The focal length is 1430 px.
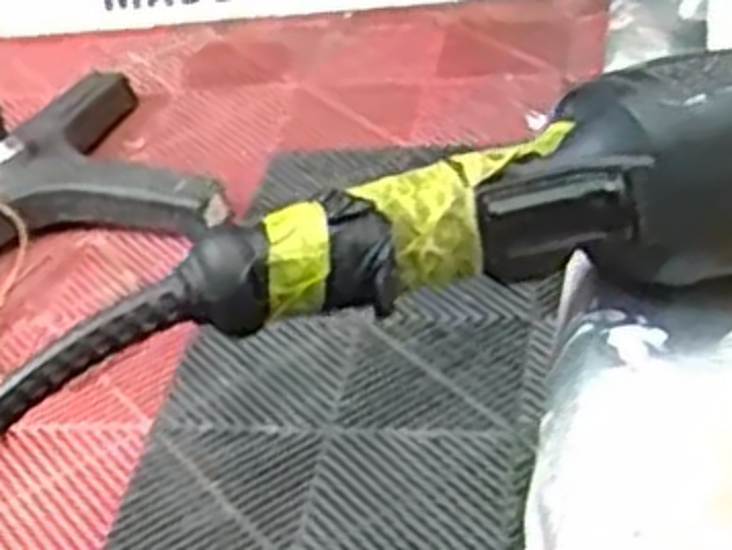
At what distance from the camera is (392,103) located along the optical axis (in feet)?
6.679

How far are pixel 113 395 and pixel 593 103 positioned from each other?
115.9 cm

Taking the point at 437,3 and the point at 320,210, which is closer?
the point at 320,210

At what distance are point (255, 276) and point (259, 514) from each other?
3.283ft

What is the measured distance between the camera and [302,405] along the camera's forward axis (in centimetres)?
153.4

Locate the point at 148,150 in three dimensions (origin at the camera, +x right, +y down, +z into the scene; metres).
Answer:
(-0.310, -0.177, 2.058)

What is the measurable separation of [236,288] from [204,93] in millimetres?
1742

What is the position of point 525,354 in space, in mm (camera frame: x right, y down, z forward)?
(173, 85, 1542)

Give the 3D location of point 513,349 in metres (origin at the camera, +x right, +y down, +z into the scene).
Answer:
(0.164, 0.083, 1.580)

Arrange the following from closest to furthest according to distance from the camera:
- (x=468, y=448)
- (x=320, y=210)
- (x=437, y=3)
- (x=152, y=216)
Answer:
(x=320, y=210), (x=468, y=448), (x=152, y=216), (x=437, y=3)

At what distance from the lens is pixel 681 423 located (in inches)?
16.64

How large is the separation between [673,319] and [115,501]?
1067mm

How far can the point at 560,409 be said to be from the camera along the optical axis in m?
0.441

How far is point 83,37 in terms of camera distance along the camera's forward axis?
2212 mm

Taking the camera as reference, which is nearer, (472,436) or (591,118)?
(591,118)

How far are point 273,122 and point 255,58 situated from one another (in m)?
0.186

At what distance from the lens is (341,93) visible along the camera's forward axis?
208.7cm

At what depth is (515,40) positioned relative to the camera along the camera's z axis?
2.139 m

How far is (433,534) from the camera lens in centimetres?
136.8

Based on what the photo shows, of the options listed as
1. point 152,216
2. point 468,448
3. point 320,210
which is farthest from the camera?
point 152,216

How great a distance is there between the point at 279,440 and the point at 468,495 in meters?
0.216

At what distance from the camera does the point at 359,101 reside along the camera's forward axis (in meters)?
2.054

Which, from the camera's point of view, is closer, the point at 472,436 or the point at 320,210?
the point at 320,210
